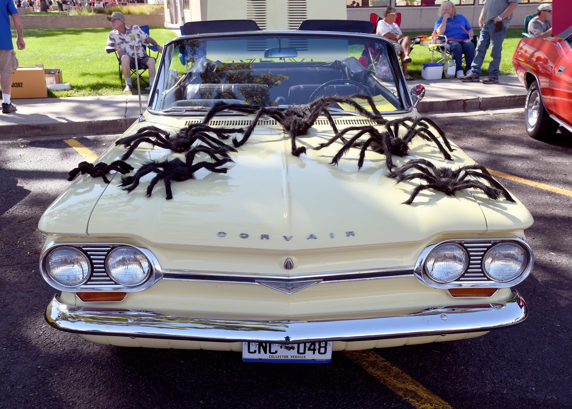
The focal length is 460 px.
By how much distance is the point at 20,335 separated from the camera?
110 inches

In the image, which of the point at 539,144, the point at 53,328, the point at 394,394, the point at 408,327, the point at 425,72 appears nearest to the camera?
the point at 408,327

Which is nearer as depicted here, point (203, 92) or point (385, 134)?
point (385, 134)

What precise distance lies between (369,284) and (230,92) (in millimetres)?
1778

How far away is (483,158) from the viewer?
5785mm

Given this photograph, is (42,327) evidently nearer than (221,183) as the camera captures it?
No

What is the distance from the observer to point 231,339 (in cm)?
191

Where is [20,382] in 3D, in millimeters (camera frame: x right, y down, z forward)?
(-1380, 924, 2400)

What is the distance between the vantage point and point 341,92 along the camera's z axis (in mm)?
3270

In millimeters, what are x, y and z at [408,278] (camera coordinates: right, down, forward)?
(538, 325, 2025)

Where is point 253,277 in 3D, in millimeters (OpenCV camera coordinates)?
(-137, 309, 1944)

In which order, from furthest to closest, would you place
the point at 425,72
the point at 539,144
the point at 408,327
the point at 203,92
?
the point at 425,72 → the point at 539,144 → the point at 203,92 → the point at 408,327

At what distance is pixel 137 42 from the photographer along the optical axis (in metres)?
9.11

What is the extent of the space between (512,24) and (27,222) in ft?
82.4

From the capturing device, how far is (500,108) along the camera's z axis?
27.9 ft

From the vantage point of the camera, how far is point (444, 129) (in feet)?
23.3

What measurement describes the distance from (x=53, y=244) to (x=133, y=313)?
45 centimetres

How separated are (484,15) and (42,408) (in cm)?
990

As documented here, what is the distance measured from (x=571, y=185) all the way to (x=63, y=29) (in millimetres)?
27174

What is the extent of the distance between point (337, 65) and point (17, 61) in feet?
21.7

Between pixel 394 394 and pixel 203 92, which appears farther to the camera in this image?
pixel 203 92

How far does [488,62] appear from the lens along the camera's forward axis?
11.6 metres

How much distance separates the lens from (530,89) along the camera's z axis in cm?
652
